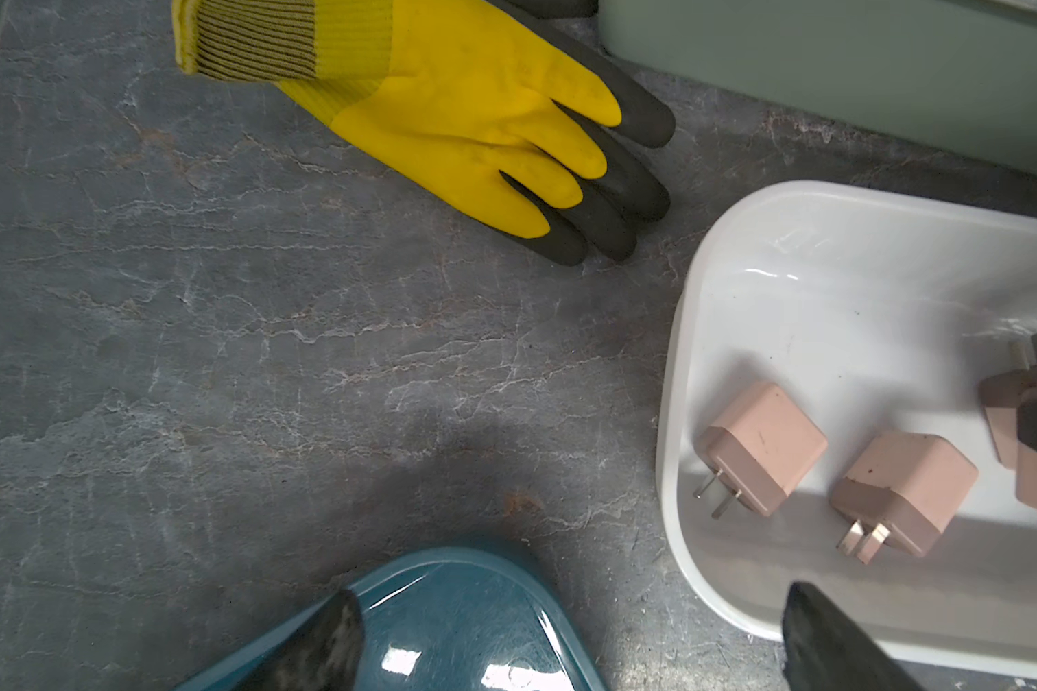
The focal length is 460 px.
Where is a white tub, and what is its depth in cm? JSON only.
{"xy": [900, 216], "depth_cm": 17.9}
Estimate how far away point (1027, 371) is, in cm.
23.2
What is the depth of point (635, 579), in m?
0.230
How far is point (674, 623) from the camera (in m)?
0.229
